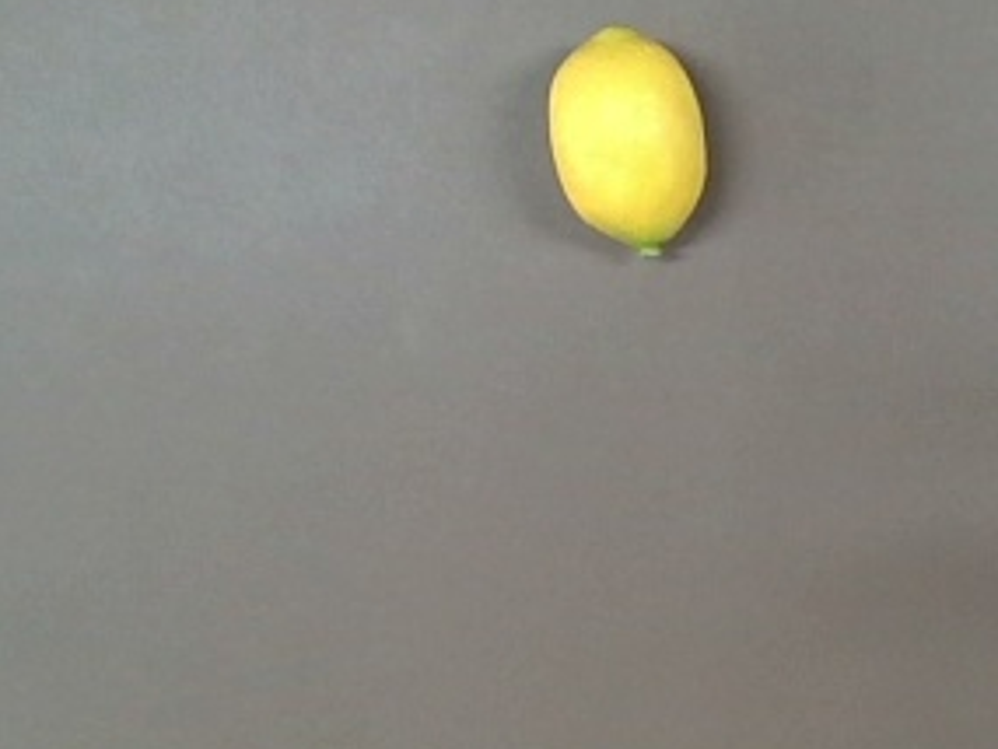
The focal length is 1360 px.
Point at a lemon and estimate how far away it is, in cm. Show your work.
Position in the image: (621, 99)
Edge pixels: (628, 29), (628, 243)
Span in pixels = 243 - 29 = 214 px
True span ≈ 8.4 cm
Depth = focal length × true span / span in pixels = 1360 × 8.4 / 214 = 53.4 cm
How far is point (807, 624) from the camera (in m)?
0.62
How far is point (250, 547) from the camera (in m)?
0.62
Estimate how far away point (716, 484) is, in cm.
61.2
